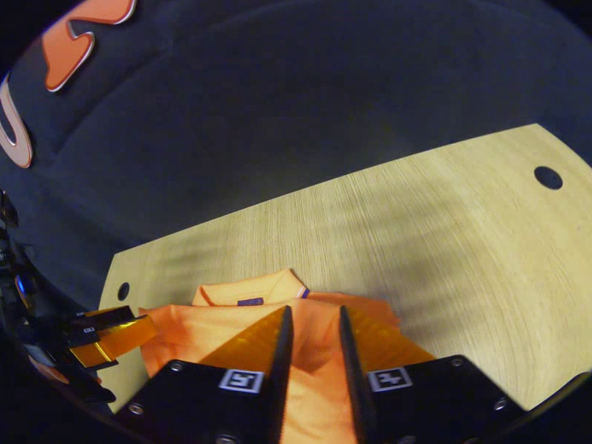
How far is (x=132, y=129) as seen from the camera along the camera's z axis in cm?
23.1

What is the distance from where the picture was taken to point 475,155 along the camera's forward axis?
26.9cm

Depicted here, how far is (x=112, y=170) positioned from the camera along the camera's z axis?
0.928 ft

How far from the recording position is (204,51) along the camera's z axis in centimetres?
16.5

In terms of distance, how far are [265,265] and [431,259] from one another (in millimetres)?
197

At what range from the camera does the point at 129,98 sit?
0.631ft

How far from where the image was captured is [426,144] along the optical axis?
294mm

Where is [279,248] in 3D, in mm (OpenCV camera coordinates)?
(-22, 39, 307)

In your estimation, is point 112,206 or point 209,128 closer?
point 209,128

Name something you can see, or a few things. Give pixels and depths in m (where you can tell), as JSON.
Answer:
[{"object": "shirt", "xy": [309, 396]}, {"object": "collar", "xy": [250, 292], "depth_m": 0.267}]

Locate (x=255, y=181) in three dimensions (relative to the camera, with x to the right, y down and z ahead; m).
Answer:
(-0.060, -0.067, 0.342)

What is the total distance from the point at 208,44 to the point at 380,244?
0.308 metres

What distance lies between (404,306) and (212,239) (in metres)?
0.304

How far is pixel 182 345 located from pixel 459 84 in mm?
519

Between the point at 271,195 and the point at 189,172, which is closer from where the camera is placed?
the point at 189,172

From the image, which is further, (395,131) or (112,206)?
(112,206)

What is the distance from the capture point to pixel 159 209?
0.377 meters

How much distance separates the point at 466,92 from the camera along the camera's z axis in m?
0.207
